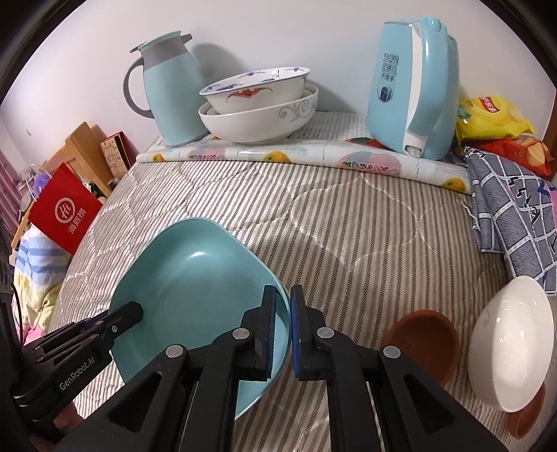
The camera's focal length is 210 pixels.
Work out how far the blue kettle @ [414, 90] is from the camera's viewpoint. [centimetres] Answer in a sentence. The distance from the camera to the blue kettle @ [414, 90] is 17.0 cm.
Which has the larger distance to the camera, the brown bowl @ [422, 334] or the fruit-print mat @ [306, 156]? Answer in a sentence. When the brown bowl @ [422, 334] and the fruit-print mat @ [306, 156] are compared by camera distance, the farther is the fruit-print mat.
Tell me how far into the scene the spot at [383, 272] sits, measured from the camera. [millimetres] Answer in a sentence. From the viewpoint of this photo, the spot at [383, 272] is 184 mm away.
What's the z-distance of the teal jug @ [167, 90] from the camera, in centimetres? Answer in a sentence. The distance from the camera to the teal jug @ [167, 90] is 27.5 cm.
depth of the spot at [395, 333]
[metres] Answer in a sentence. In camera coordinates, the spot at [395, 333] has a depth of 0.129 m.
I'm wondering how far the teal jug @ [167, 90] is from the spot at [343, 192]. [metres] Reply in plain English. Straight-line distance, the spot at [343, 192] to the teal jug @ [167, 90]: 0.349 m.
